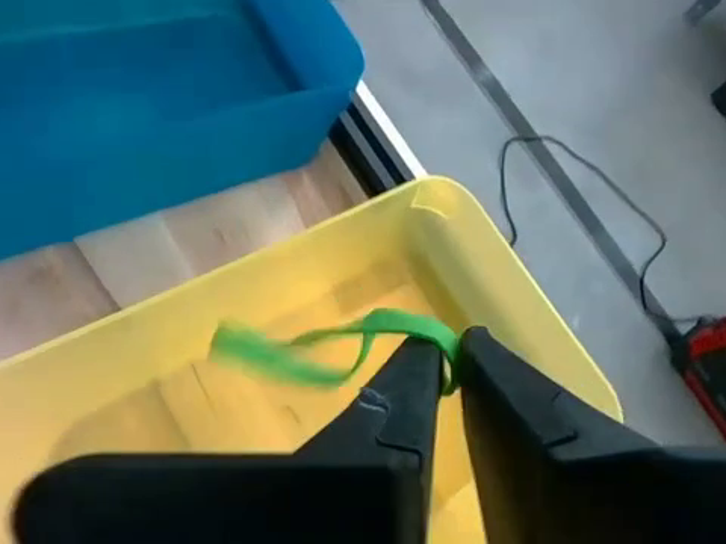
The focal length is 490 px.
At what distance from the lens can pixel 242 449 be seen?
199 mm

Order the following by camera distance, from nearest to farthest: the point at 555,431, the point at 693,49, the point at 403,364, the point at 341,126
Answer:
the point at 555,431
the point at 403,364
the point at 341,126
the point at 693,49

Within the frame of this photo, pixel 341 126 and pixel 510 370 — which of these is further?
pixel 341 126

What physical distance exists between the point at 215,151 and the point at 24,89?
10.6 cm

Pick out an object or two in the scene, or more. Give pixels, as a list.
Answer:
- green rubber band [306,346]

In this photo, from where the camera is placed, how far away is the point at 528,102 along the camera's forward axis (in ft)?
5.268

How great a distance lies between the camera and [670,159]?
1698 millimetres

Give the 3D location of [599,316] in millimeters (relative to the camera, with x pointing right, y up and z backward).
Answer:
(661, -125, -1318)

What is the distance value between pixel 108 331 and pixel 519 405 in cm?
13.0

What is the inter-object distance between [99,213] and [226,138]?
60mm

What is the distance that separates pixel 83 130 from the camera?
238 millimetres

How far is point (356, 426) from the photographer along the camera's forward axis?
64 mm

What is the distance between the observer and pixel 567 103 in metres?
1.659

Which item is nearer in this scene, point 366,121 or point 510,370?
point 510,370

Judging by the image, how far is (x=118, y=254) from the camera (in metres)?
0.219

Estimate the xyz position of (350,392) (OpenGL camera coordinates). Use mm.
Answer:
(-5, -53, -218)

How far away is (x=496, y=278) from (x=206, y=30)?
21.0 centimetres

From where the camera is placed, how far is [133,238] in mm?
224
